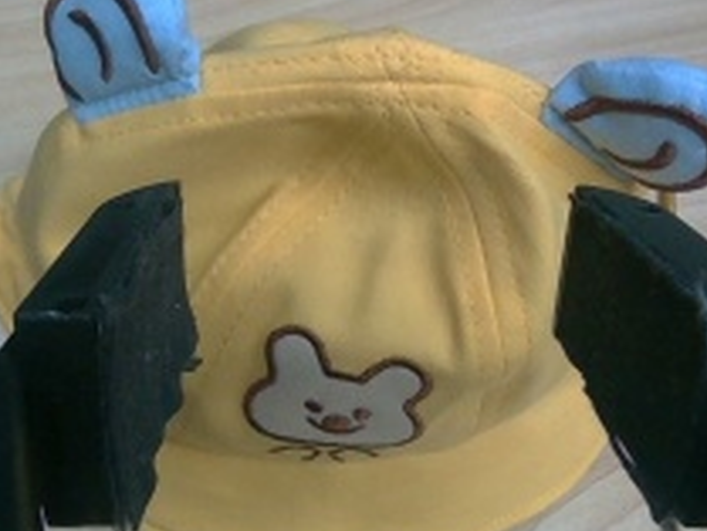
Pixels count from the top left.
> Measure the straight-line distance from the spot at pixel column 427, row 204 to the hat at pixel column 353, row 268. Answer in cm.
I'd say 2.2 centimeters.
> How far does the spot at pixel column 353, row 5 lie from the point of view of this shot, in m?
The camera is 0.332 meters from the spot at pixel column 353, row 5.
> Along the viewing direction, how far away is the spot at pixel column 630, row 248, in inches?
Around 3.5 inches.
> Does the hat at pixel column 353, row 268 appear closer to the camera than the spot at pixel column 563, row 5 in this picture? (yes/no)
Yes.
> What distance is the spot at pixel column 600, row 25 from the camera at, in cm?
Looks like 35.1 centimeters.
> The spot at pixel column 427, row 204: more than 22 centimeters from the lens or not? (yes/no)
No.
